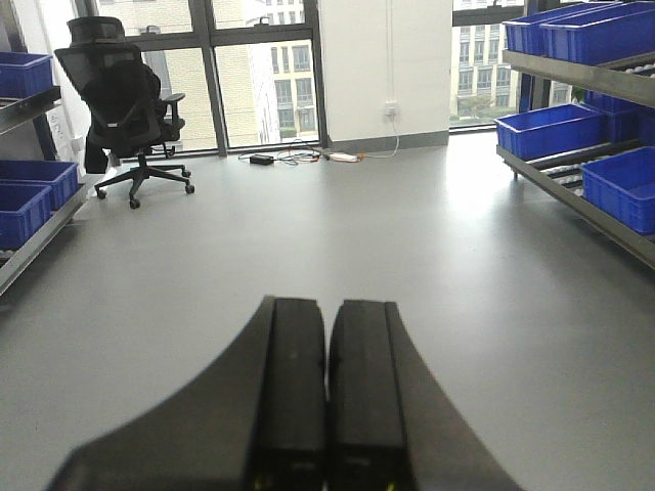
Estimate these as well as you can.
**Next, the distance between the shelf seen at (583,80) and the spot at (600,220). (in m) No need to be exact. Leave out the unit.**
0.6

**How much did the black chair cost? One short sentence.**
I can't tell the chair's price from the photo.

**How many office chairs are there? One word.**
One

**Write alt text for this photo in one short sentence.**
A robot gripper faces a bright room with a grey floor, blue bins on racks and a black office chair by the windows.

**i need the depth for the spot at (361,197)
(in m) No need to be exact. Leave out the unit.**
2.9

